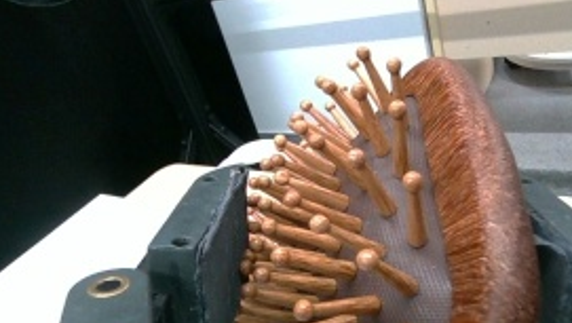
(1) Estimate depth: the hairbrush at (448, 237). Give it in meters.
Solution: 0.083 meters
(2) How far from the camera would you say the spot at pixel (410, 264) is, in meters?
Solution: 0.088 meters
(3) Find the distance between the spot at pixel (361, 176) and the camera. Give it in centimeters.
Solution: 11.0 centimeters
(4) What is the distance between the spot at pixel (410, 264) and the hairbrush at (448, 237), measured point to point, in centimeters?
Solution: 1.0 centimeters
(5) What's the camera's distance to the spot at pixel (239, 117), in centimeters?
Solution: 157.4 centimeters
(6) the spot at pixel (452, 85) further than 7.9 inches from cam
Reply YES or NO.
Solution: NO
